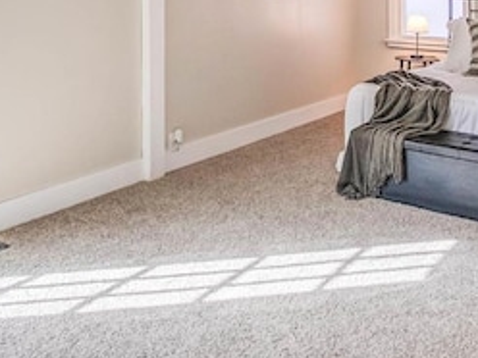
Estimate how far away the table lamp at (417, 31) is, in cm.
687.9
